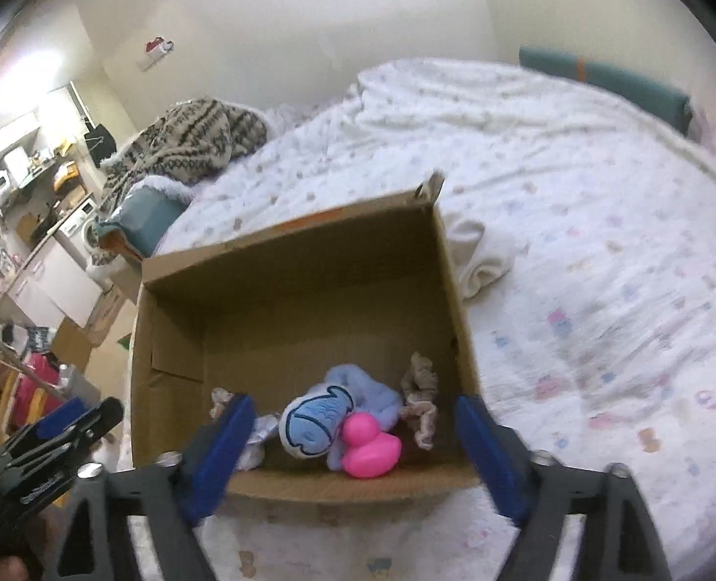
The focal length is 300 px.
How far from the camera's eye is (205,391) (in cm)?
29.9

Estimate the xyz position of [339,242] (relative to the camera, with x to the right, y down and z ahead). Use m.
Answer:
(-0.014, -0.038, 0.234)

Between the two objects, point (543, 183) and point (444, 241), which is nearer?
point (444, 241)

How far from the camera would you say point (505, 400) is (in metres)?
0.23

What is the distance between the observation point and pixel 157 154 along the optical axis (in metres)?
0.61

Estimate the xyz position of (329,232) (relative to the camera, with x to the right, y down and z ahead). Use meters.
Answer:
(-0.021, -0.043, 0.220)

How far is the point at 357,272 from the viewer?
279 mm

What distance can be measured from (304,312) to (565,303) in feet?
0.89

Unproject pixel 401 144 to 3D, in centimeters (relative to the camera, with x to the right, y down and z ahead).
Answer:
(10.5, -35.9, 66.9)

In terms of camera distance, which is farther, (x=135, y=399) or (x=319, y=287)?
(x=319, y=287)

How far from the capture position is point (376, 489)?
0.493 ft

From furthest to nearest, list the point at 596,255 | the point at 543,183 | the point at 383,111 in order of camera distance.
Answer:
the point at 383,111 > the point at 543,183 > the point at 596,255

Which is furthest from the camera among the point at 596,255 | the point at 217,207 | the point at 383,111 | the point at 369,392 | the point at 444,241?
the point at 383,111

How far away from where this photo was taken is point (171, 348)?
269mm

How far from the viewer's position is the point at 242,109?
87.9 cm

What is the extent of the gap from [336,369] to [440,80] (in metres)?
1.19

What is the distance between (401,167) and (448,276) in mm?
438

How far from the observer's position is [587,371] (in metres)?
0.21

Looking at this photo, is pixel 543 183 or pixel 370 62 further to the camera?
pixel 370 62

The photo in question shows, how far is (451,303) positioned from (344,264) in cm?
10.5

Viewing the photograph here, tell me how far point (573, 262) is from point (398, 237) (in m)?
0.22

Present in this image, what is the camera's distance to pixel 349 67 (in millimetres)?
1250

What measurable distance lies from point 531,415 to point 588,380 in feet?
0.23
